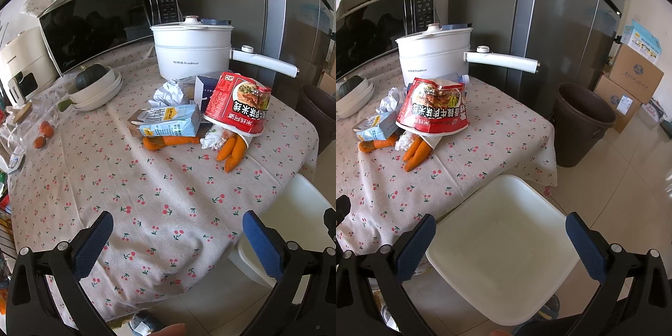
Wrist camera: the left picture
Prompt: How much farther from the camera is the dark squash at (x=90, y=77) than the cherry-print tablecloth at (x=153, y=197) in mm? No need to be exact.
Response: 114 mm

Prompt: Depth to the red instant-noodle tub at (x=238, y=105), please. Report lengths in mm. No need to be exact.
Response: 205 mm

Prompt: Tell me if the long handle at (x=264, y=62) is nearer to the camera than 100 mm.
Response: nope

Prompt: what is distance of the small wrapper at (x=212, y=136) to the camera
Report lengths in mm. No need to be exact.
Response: 248 mm

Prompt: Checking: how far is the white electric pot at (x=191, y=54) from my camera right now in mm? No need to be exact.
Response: 313 mm

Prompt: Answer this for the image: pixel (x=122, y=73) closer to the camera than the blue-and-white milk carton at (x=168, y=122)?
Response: nope

